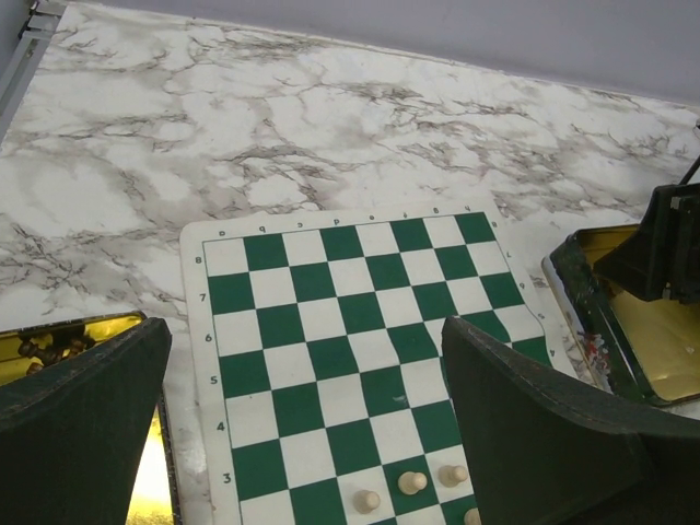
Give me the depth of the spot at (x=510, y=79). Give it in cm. roughly 65.4cm
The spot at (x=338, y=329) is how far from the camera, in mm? roughly 414mm
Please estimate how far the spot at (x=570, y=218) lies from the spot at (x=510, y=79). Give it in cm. roughly 22.8cm
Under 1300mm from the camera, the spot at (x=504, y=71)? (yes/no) yes
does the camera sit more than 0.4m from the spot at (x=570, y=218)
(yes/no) yes
